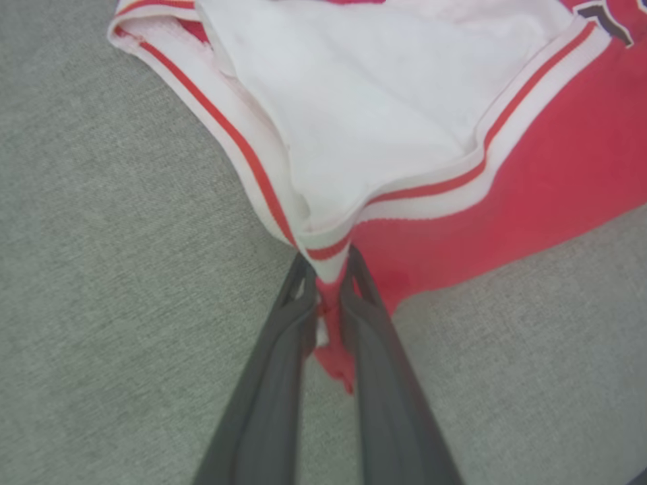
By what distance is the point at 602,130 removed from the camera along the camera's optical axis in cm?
13.1

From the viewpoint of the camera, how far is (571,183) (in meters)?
0.132

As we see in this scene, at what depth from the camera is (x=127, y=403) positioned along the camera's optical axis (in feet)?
0.424

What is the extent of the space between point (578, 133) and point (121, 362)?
0.209m

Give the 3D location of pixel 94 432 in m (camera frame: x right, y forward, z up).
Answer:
(-0.088, 0.129, -0.073)

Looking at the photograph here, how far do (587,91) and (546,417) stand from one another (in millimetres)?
147

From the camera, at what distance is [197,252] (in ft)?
0.435

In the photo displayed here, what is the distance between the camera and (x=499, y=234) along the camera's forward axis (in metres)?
0.129

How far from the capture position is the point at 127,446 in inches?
5.07

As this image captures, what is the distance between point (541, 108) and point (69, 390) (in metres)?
0.221

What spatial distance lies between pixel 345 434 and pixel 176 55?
171 mm

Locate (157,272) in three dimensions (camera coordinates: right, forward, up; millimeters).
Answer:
(-65, 132, -12)

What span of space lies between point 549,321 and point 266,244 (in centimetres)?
12.9

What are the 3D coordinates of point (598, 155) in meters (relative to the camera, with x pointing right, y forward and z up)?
(0.119, 0.132, 0.038)

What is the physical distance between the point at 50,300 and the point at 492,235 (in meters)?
0.176

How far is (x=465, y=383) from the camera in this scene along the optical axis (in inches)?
5.43

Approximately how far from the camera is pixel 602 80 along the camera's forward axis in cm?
13.1

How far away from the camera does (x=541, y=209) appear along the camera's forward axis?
13.1 centimetres
